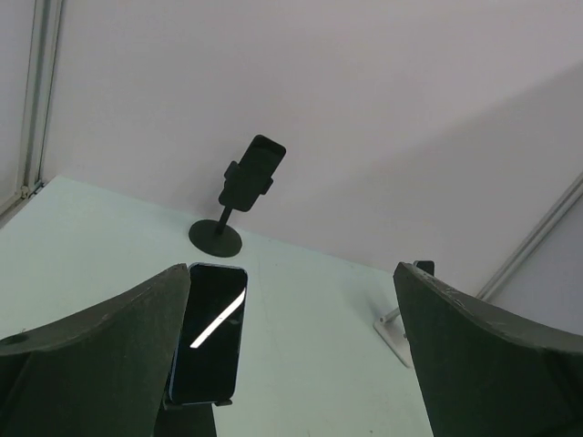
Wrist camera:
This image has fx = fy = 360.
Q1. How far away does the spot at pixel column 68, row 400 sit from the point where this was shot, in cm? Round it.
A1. 7

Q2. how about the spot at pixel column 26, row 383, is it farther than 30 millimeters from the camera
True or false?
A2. true

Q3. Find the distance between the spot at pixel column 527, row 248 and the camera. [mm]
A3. 971

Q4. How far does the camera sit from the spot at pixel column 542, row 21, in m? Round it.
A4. 0.68

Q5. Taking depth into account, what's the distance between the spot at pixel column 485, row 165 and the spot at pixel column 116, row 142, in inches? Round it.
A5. 32

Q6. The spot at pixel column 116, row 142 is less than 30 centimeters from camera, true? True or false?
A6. false

